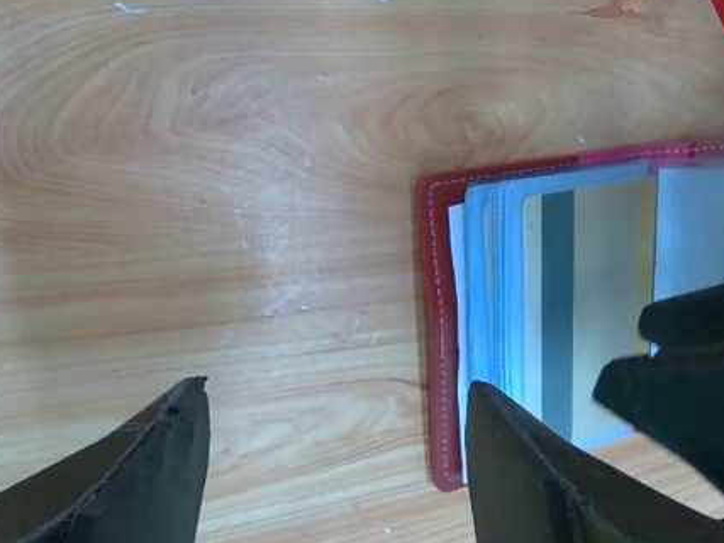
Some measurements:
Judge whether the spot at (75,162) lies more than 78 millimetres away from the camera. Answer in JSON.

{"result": true}

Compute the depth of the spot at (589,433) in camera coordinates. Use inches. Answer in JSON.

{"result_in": 9.8}

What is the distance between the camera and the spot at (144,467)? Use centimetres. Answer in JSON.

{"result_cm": 9.6}

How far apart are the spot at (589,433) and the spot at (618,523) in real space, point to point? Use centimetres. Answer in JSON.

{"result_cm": 18.0}

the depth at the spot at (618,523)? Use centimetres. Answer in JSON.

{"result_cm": 7.8}

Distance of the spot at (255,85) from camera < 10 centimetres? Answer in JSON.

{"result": false}

